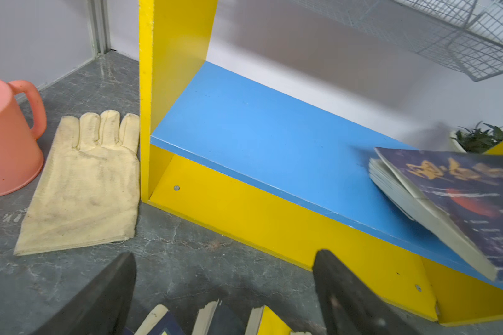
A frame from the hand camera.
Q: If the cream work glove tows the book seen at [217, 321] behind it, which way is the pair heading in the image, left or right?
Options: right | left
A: left
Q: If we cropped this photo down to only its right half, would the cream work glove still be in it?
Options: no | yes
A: no
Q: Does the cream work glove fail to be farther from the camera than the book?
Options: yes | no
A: no
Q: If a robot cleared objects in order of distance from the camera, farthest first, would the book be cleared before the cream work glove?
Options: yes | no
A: no
